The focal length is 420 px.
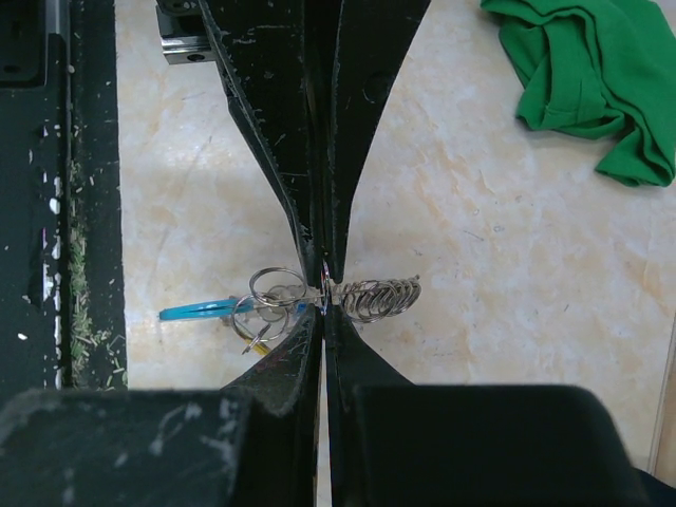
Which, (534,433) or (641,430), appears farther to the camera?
(641,430)

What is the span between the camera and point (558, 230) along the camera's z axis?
1.236 ft

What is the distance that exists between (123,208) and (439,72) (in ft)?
1.000

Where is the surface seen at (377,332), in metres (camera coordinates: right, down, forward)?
(0.031, 0.059, 0.327)

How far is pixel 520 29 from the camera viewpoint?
0.382 meters

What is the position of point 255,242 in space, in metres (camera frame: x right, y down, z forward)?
(-0.065, -0.011, 0.325)

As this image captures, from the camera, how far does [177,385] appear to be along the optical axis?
0.962ft

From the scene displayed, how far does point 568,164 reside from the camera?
1.295 feet

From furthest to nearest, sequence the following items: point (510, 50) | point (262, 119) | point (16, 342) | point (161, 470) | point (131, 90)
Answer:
point (510, 50)
point (131, 90)
point (16, 342)
point (262, 119)
point (161, 470)

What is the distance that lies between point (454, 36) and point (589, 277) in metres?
0.263

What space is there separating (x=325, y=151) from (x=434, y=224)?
0.253 meters

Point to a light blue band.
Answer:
(195, 308)

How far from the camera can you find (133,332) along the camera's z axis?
29.5cm

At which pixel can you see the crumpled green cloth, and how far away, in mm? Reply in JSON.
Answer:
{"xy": [592, 75], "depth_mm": 362}

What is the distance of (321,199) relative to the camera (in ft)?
0.424

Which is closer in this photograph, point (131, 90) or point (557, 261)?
point (131, 90)

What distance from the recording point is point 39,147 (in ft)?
1.013

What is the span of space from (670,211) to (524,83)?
7.57 inches

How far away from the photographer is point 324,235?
13.9cm
